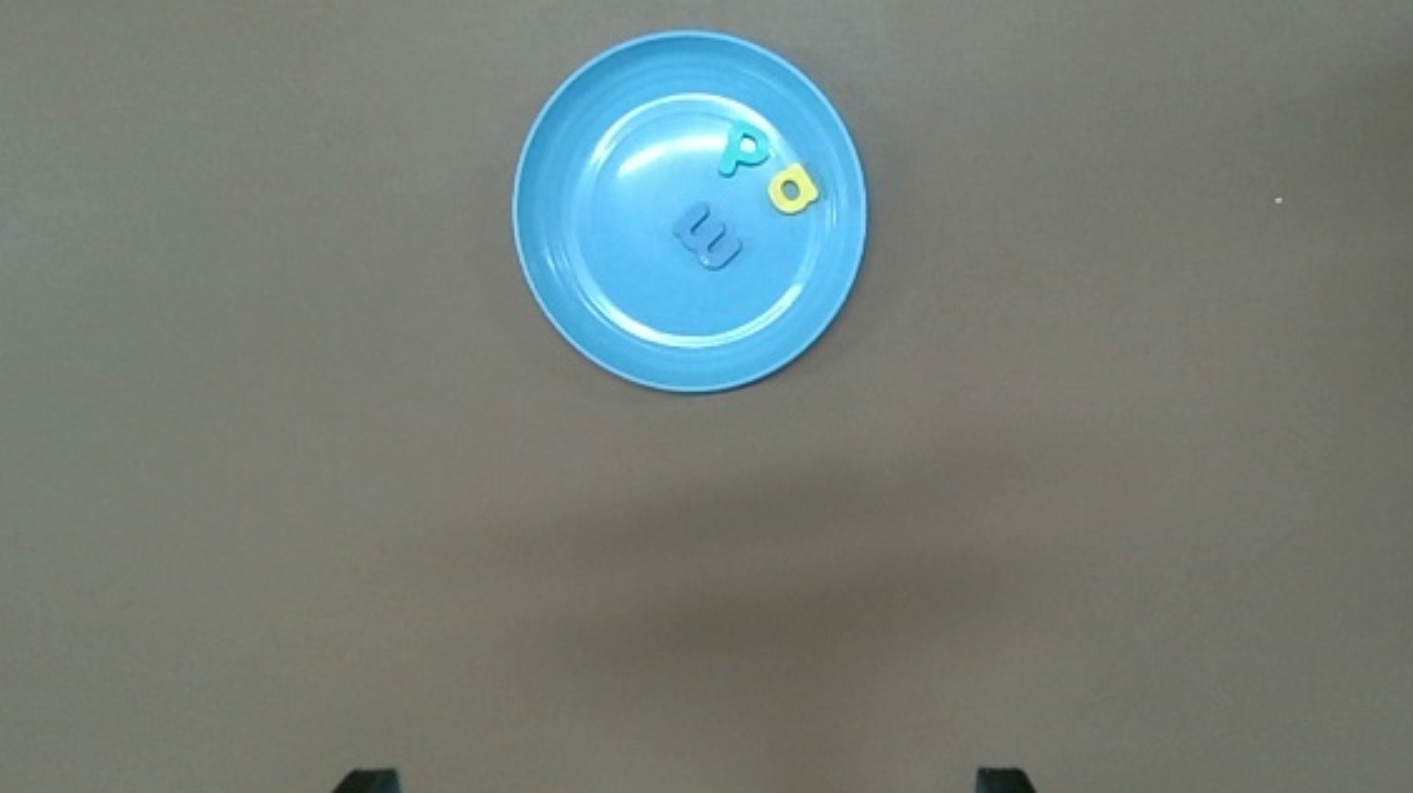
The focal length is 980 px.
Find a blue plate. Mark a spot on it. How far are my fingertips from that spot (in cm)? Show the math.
Where the fingertips would meet: at (692, 790), depth ≈ 16.4 cm
Blue plate: at (691, 199), depth ≈ 55.8 cm
Ahead = object depth − fingertip depth = 55.8 − 16.4 = 39.4 cm
Right of the fingertips ≈ -2.5 cm
Down from the fingertips ≈ -19.0 cm
Distance = √(ahead² + right² + down²) = √(39.4² + (-2.5)² + (-19.0)²) = 43.8 cm
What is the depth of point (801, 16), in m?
0.545
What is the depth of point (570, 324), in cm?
55.8
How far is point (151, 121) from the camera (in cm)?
55.6
